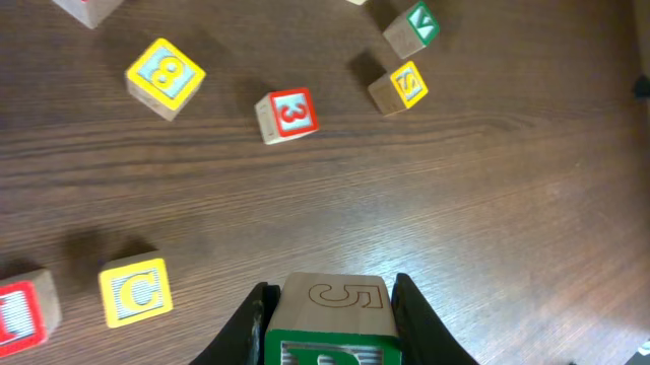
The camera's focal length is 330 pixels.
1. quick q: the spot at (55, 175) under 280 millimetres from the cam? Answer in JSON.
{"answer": true}
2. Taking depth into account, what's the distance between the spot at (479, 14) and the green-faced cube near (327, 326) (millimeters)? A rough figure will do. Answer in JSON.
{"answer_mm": 410}
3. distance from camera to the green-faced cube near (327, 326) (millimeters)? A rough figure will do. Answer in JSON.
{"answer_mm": 76}
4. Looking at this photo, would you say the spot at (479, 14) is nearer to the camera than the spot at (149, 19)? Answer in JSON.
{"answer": false}
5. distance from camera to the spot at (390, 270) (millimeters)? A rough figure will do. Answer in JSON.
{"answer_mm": 291}
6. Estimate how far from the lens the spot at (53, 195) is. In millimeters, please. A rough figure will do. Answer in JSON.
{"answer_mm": 181}
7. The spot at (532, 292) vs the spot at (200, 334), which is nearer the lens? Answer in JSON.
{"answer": "spot at (200, 334)"}
